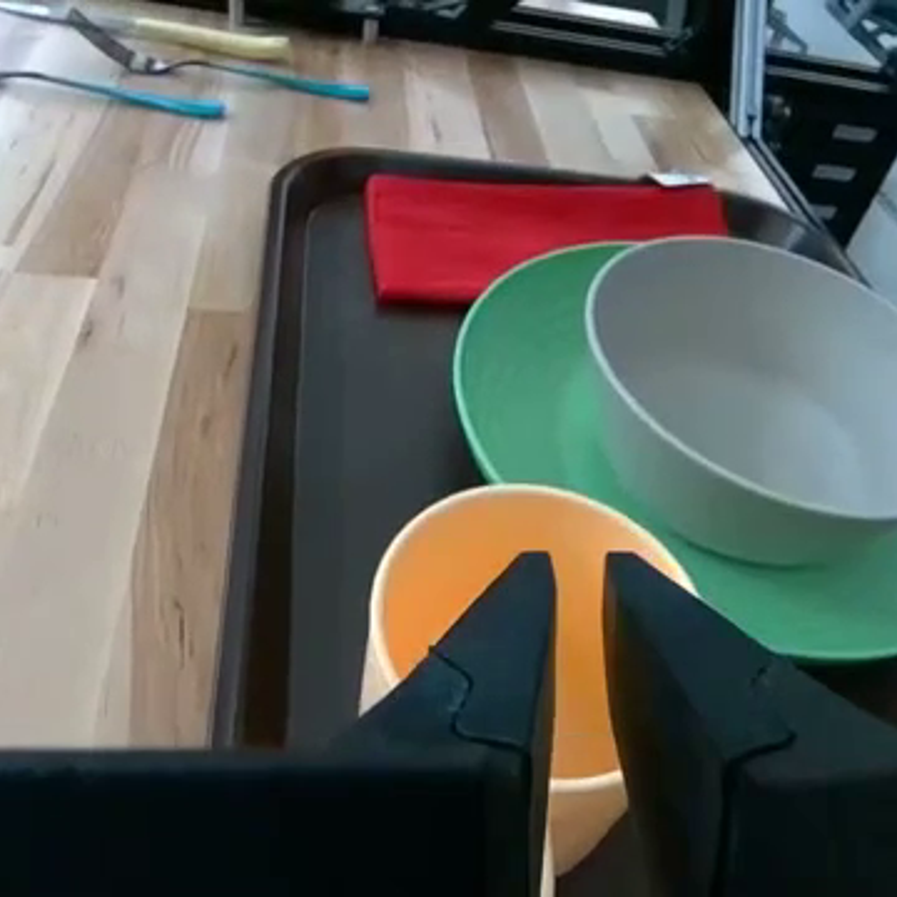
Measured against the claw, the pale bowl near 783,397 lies right.
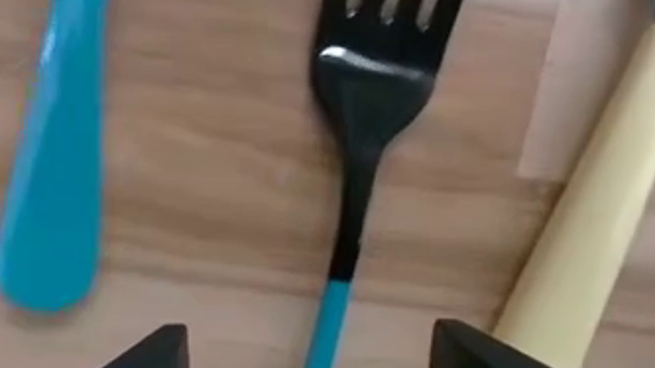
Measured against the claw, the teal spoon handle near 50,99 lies left.
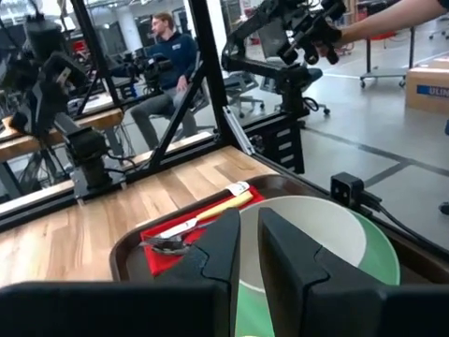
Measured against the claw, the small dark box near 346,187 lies right.
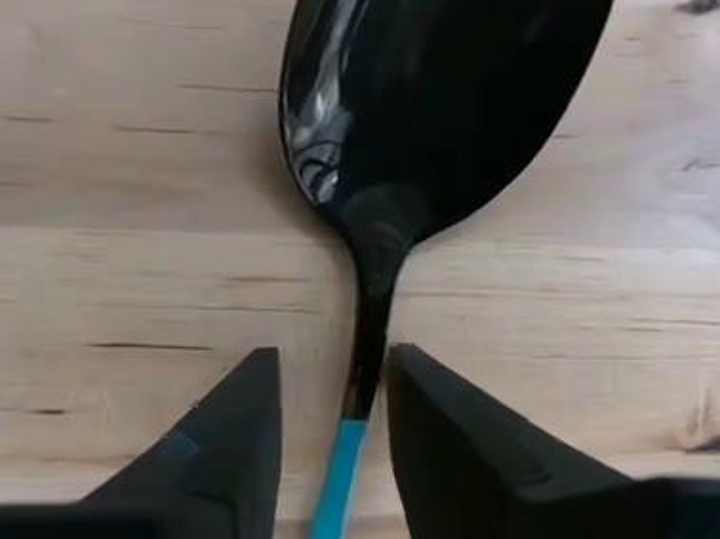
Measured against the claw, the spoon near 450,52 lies right.
